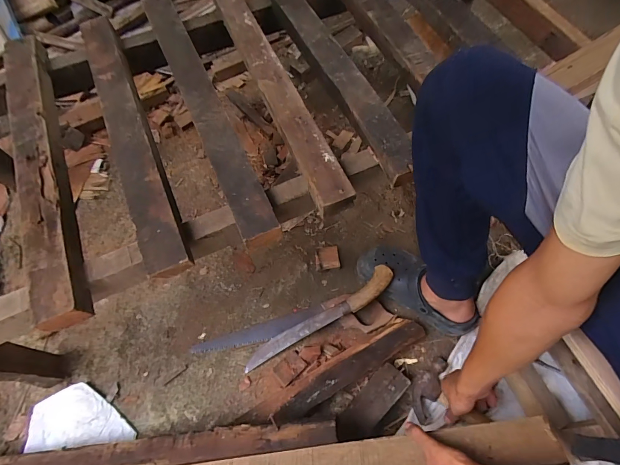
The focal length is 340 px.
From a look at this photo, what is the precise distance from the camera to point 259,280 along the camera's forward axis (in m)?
0.786

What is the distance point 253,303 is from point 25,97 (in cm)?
55.7

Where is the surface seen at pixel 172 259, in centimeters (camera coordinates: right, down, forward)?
(-18.8, 3.7, 47.4)

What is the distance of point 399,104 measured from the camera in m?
1.090

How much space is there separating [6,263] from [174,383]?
0.516 metres

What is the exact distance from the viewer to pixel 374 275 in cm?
70.3

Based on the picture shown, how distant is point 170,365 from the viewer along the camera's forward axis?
0.711 meters

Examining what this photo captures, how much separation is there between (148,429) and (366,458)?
0.429 m

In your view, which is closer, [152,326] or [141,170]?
[141,170]

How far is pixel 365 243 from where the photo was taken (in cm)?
84.7

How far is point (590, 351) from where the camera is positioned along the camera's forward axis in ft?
1.414

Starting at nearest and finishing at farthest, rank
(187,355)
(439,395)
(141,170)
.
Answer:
(141,170)
(439,395)
(187,355)

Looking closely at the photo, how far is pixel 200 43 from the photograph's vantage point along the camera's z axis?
0.772m

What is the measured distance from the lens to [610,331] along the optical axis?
13.54 inches

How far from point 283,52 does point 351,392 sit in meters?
1.033

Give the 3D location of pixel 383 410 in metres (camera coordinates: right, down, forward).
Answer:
(0.138, 0.331, 0.614)

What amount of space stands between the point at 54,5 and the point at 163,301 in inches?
36.72

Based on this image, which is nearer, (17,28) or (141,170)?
(141,170)

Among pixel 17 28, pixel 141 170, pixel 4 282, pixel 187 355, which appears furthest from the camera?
pixel 17 28

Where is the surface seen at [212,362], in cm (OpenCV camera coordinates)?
(-20.2, 27.1, 70.8)

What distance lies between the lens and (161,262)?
0.474 m

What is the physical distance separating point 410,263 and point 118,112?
627 millimetres

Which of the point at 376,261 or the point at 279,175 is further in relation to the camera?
the point at 279,175
